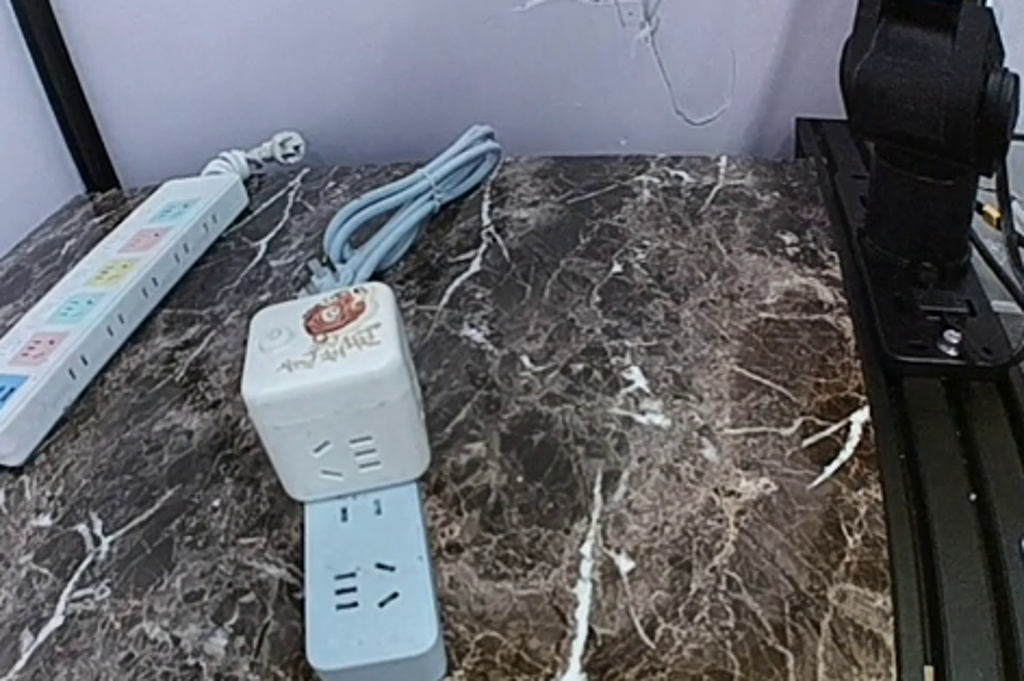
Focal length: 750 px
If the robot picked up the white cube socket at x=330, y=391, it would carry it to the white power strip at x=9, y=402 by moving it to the left in the frame.
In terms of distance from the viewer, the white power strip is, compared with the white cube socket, farther.
